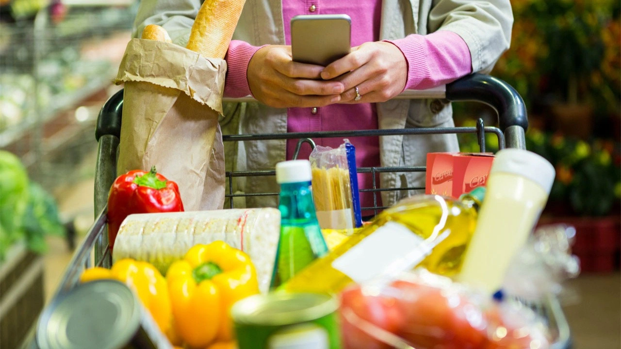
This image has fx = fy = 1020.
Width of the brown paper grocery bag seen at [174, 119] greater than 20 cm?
no
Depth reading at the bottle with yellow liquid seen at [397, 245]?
roughly 93.9 cm
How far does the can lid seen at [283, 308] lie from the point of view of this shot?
roughly 76.8 cm
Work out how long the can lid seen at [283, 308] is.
roughly 8.0 cm
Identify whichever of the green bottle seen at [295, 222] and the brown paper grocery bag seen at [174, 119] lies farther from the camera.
the brown paper grocery bag
